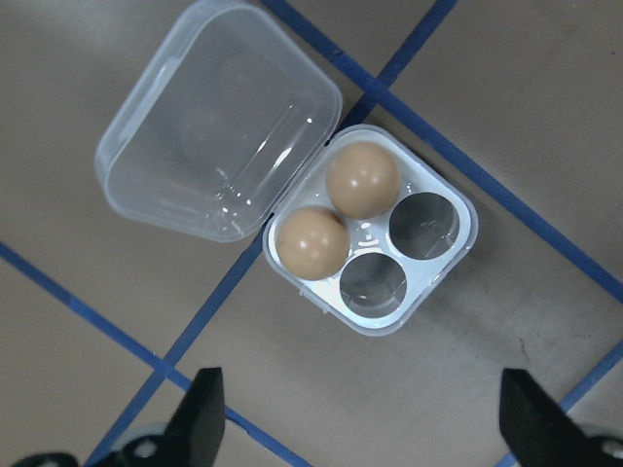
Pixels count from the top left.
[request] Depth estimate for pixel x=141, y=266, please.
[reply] I'd say 0.312 m.
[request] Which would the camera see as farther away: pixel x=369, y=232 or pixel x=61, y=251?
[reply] Pixel x=61, y=251, by depth.
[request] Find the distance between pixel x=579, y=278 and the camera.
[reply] Around 0.300 m.
